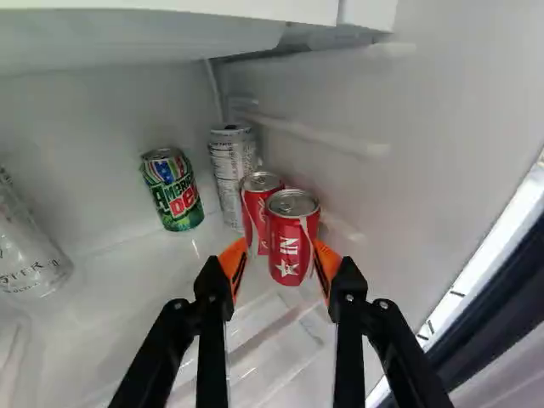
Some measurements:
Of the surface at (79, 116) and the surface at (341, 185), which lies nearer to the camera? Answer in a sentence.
Of the surface at (79, 116) and the surface at (341, 185), the one in front from the camera's view is the surface at (341, 185).

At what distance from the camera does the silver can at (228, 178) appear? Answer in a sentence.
Measured from the camera, the silver can at (228, 178) is 271 millimeters away.

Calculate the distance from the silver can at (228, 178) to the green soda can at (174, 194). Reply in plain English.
Straight-line distance, the silver can at (228, 178) to the green soda can at (174, 194): 85 millimeters.

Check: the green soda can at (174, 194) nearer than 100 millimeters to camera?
no

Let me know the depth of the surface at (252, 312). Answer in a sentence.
The z-distance from the camera to the surface at (252, 312) is 409 millimeters.

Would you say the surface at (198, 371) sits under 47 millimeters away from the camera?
no

